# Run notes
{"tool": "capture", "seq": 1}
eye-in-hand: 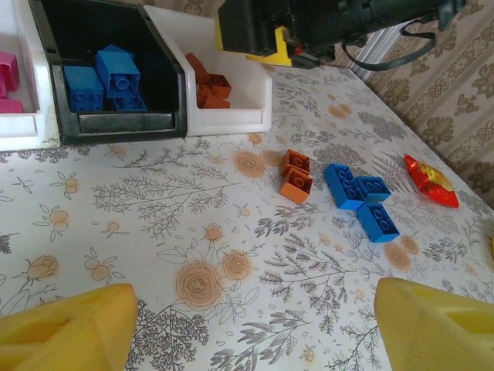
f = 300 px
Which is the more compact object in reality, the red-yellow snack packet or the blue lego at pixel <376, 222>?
blue lego

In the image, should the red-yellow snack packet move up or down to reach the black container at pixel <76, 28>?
up

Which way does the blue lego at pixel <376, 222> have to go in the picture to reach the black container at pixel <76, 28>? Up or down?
up

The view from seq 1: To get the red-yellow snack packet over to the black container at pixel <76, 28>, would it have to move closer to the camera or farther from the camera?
closer

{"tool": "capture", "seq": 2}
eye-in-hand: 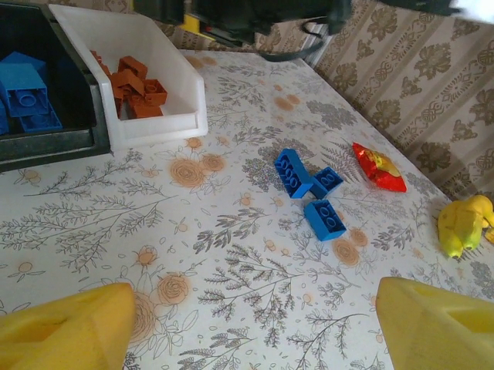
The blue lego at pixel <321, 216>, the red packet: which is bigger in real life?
red packet

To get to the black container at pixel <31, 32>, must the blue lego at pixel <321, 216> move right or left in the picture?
left

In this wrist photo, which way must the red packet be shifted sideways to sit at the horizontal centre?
left

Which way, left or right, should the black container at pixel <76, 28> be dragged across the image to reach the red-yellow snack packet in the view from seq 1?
right

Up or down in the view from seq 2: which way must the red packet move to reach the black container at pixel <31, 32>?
up

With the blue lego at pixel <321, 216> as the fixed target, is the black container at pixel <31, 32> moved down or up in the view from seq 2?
down

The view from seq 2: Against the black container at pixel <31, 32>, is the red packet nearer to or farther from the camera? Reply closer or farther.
farther

